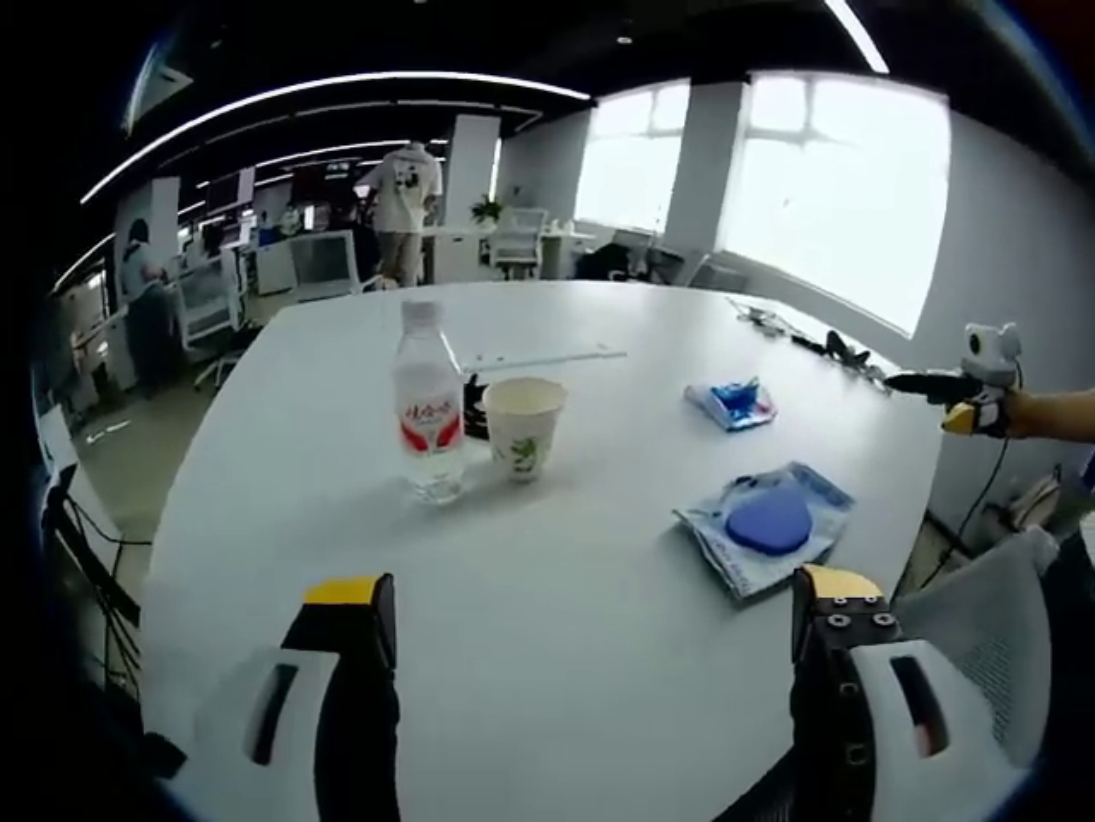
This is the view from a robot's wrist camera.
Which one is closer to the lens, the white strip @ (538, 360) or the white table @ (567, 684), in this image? The white table.
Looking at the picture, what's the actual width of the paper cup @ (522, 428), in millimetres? Approximately 61 millimetres.
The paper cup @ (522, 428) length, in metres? Approximately 0.091 metres.
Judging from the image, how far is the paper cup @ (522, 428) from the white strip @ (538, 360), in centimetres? Approximately 29.5 centimetres.
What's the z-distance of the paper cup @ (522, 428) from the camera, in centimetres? Approximately 29.8 centimetres.
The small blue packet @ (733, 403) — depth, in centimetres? Approximately 51.1 centimetres.
